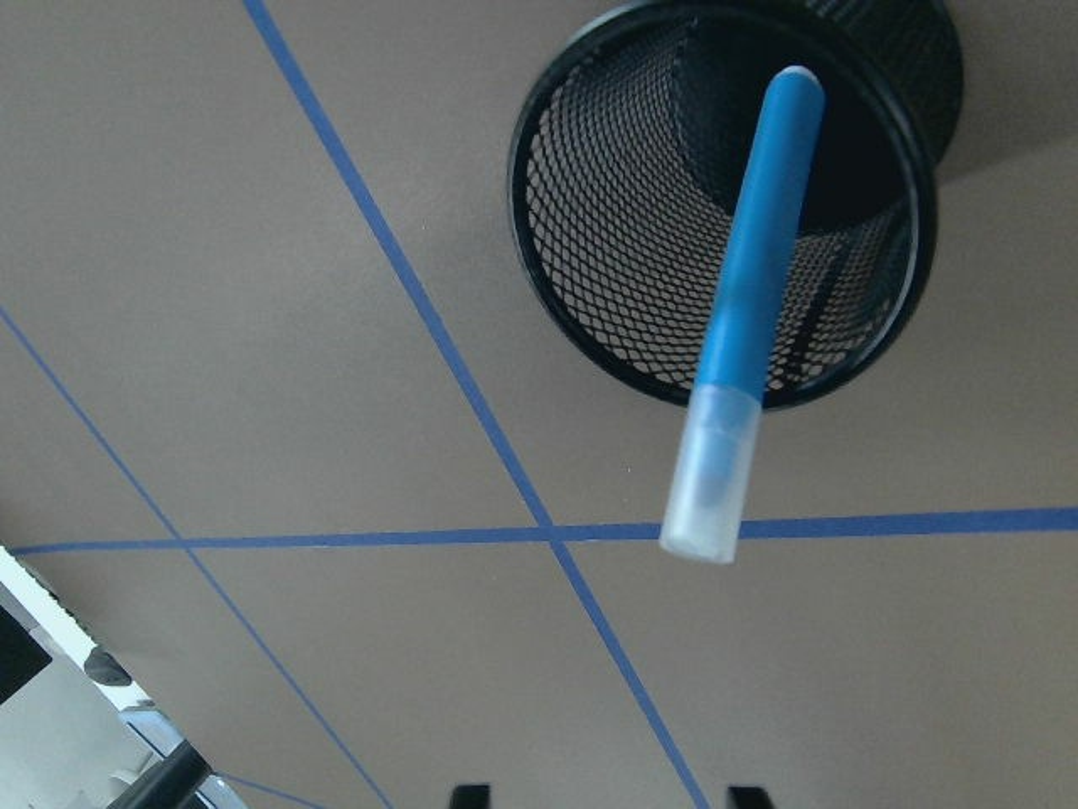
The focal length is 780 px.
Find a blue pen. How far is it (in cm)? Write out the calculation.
Pixel: (701, 523)
Edges: (714, 306), (777, 318)
Apparent size = √((777 - 714)² + (318 - 306)²) = 64 px
Physical size ≈ 1.4 cm
Distance = focal length · physical size / apparent size = 780 · 1.4 / 64 = 17.1 cm
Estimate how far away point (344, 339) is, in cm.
40.6
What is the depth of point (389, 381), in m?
0.41
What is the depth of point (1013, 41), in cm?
20.5
